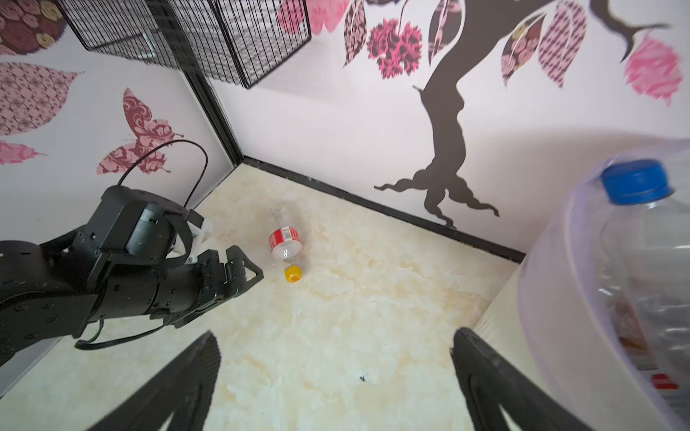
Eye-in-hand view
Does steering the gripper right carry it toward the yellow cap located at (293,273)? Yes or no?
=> no
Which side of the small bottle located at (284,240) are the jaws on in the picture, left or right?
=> right
